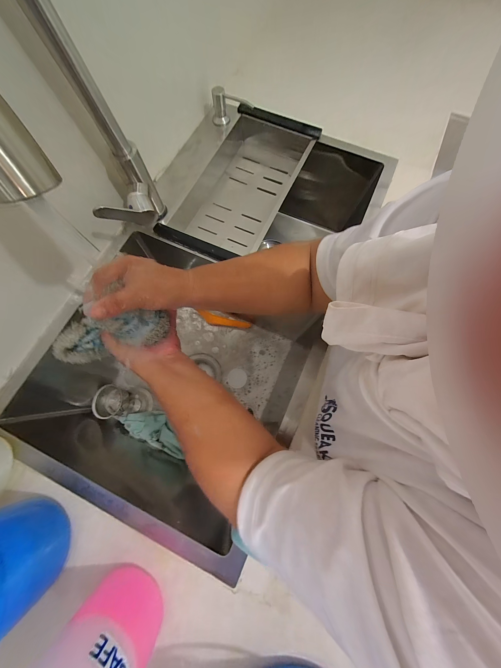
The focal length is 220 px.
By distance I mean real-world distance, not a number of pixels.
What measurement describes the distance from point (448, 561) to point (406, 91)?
107.1cm

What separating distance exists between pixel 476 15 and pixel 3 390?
1.45 m

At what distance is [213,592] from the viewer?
287 millimetres

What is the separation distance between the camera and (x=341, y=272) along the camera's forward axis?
0.21 meters

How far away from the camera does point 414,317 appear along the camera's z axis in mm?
152

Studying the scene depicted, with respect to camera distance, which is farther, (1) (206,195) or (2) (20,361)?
(1) (206,195)

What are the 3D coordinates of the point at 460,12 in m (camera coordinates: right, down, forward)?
(0.568, -0.872, 0.600)

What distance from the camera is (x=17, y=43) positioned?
9.09 inches

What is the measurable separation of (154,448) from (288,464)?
15.93 inches

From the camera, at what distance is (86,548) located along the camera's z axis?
30.3 cm

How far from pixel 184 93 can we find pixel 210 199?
241 millimetres

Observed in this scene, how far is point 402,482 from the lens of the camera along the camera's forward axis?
0.15 meters

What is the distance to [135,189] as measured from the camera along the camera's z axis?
36.1cm

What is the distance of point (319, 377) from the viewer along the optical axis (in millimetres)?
363

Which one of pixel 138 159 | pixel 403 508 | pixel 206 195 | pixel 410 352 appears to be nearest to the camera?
pixel 403 508

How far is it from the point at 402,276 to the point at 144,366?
288mm

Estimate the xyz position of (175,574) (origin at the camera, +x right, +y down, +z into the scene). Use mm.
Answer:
(-100, 321, 296)

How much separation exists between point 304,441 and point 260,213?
18.48 inches

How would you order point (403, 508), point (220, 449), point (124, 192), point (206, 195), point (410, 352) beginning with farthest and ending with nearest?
point (206, 195) → point (124, 192) → point (220, 449) → point (410, 352) → point (403, 508)

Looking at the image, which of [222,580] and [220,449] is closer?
[220,449]

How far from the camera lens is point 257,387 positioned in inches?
21.85

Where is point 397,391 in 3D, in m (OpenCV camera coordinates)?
(0.095, 0.037, 0.143)
